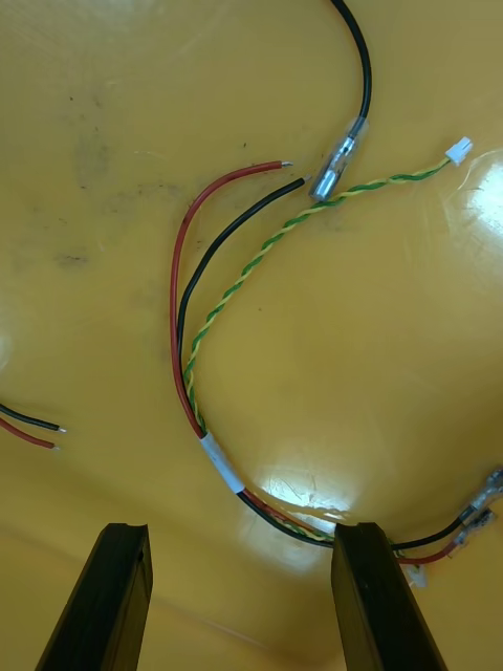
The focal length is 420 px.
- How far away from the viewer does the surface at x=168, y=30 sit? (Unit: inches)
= 3.9
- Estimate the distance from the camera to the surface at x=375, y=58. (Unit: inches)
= 3.9
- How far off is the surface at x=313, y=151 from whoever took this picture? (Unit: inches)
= 4.3
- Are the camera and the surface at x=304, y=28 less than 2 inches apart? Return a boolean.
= False
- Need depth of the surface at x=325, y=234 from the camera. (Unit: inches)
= 4.5
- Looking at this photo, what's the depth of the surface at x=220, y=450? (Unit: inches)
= 5.4
